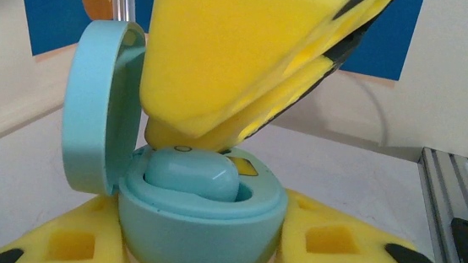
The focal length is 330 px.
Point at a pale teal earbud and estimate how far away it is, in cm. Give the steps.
Location: (204, 173)
Edges: (150, 160), (238, 182)
Size in pixels = √((238 - 150)² + (182 - 160)²) = 91 px
Real size ≈ 2.0 cm
Depth = focal length × real size / size in pixels = 330 × 2.0 / 91 = 7.3 cm
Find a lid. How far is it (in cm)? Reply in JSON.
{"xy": [102, 107], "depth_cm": 5.9}
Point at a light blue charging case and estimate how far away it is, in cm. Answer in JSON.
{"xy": [193, 239], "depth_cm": 6.1}
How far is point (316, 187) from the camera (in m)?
0.53
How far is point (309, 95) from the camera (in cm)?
72.9
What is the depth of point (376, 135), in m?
0.69
